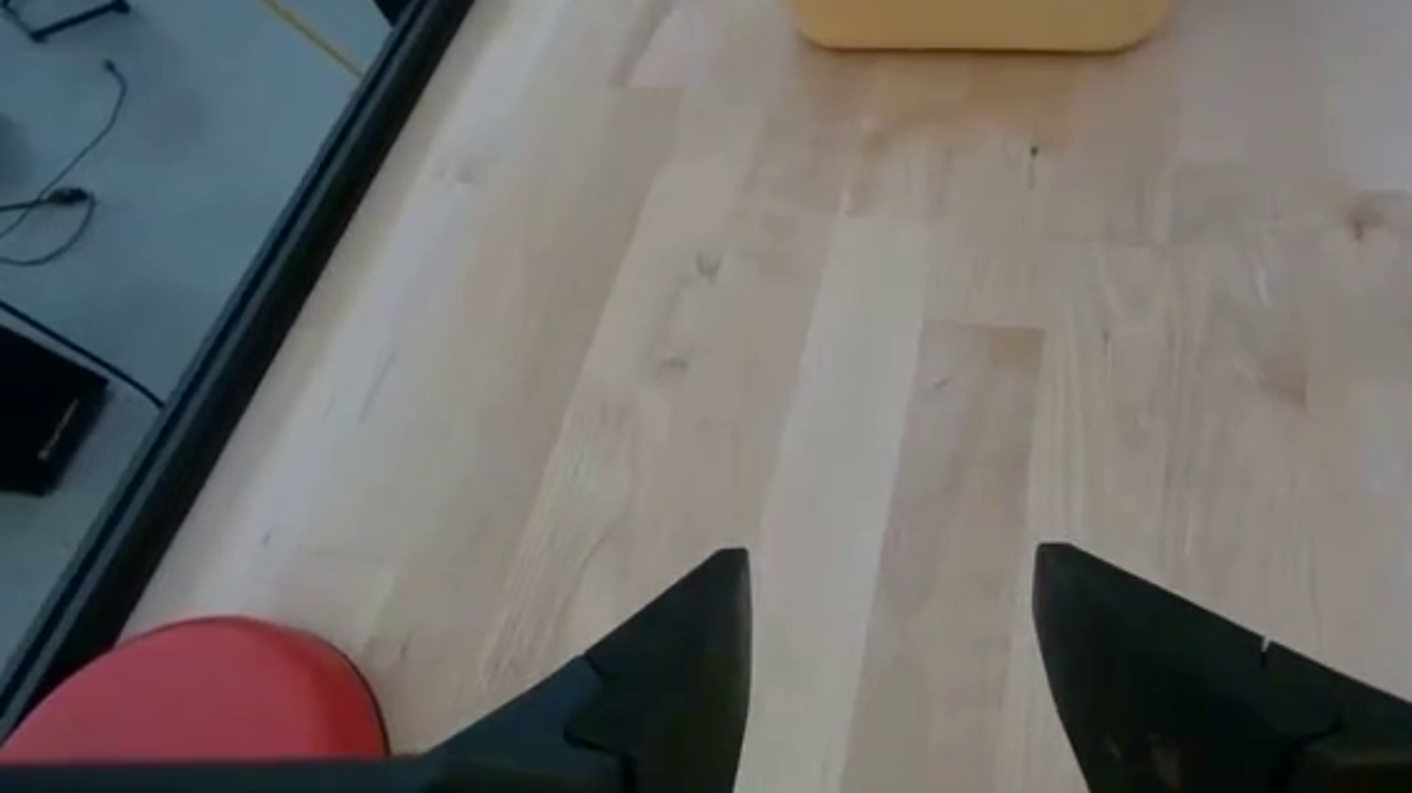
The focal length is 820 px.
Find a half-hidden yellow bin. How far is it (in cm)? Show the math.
Location: (1070, 8)
Endpoints: (791, 10), (1171, 10)
Apparent size = 1171 - 791 = 380 px
Physical size ≈ 17.0 cm
Distance = focal length * physical size / apparent size = 820 * 17.0 / 380 = 36.7 cm
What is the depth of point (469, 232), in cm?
39.4
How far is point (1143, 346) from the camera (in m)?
0.307
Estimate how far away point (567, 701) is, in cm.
6.5
